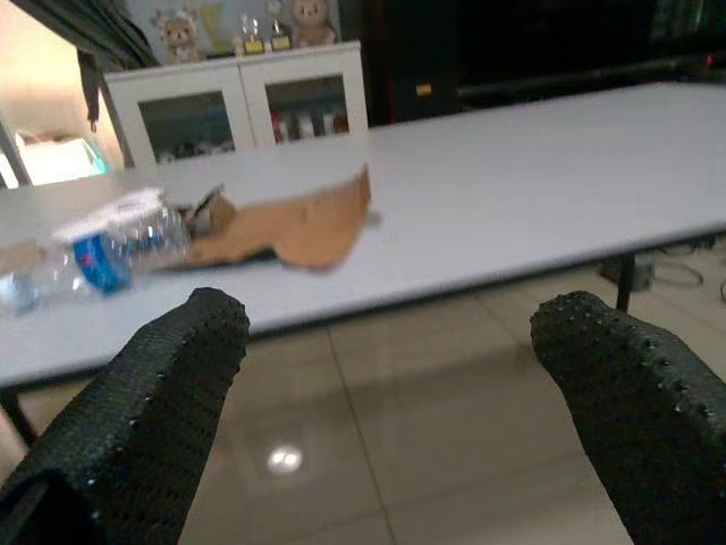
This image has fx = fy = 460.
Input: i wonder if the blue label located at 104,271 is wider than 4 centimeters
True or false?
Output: false
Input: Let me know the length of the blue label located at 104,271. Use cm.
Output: around 4.5 centimeters
